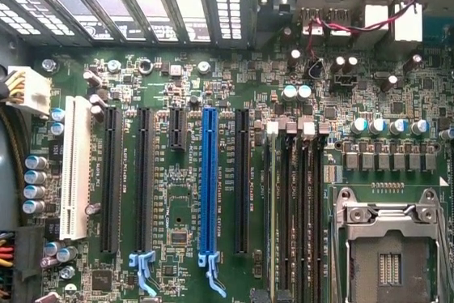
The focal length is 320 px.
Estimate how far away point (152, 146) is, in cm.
20.3
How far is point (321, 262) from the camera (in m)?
0.202
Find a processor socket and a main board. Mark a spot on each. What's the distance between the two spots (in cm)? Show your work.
Processor socket: at (390, 262), depth: about 20.4 cm
Main board: at (181, 197), depth: about 20.4 cm
Gap in the image plane: about 14.0 cm
Depth gap = 20.4 - 20.4 = 0.0 cm
Straight-line distance = sqrt(gap in the image plane^2 + depth gap^2) = sqrt(14.0^2 + 0.0^2) = 14.0 cm
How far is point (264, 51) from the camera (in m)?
0.212
